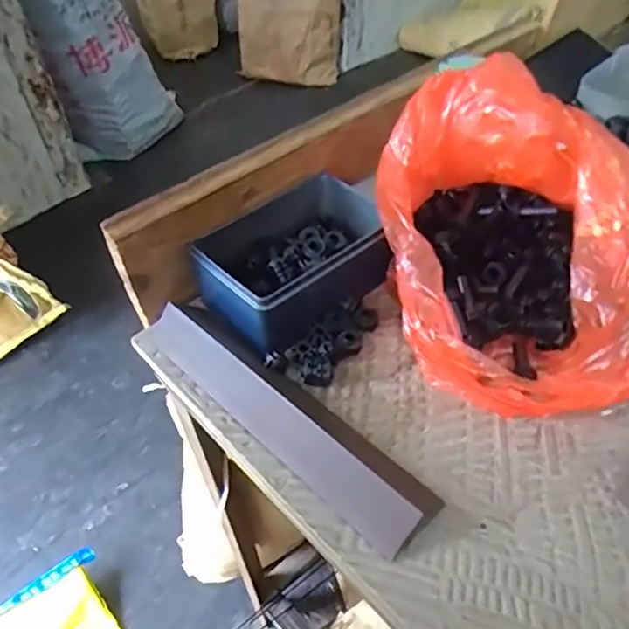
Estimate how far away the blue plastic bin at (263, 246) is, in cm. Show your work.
Opposite edges: (203, 302), (376, 207)
Real span ≈ 15.8 cm
Span in pixels = sqrt((376 - 203)^2 + (302 - 207)^2) = 197 px
Focal length ≈ 560 px
Depth = focal length * real span / span in pixels = 560 * 15.8 / 197 = 44.9 cm
